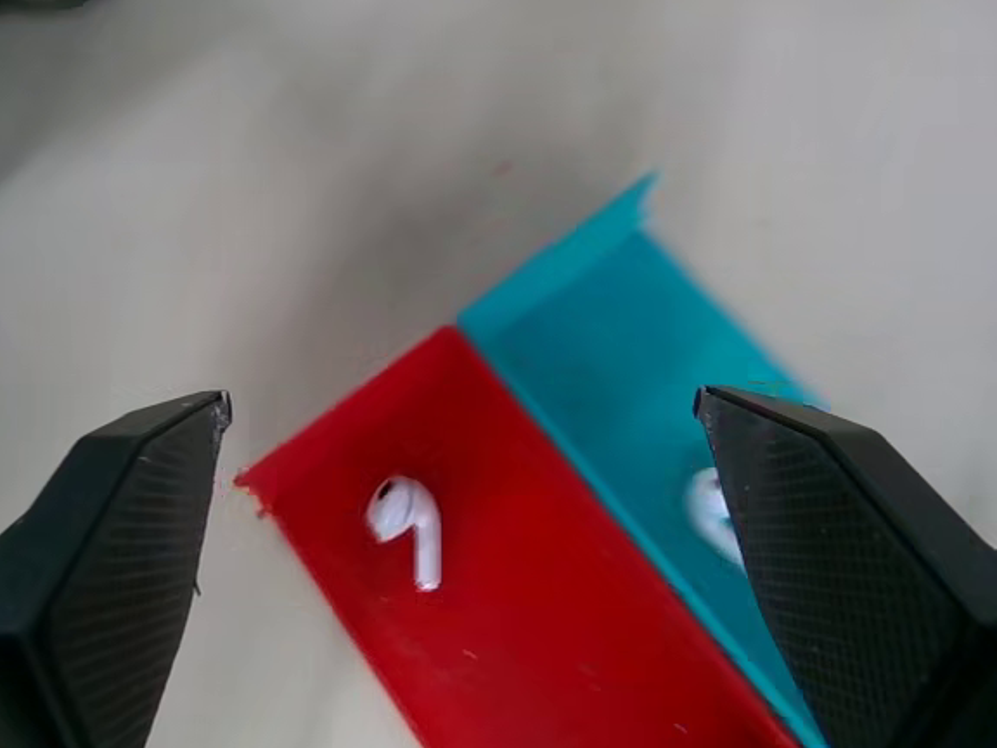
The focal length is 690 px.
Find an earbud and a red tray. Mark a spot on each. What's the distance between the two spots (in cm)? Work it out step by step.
Earbud: at (402, 504), depth ≈ 18.4 cm
Red tray: at (495, 689), depth ≈ 18.4 cm
Difference in the image plane ≈ 5.7 cm
Depth difference = 18.4 - 18.4 = 0.0 cm
Distance = √(difference in the image plane² + depth difference²) = √(5.7² + 0.0²) = 5.7 cm
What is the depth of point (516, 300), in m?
0.200
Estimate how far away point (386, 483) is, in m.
0.188
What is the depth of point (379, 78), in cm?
25.5
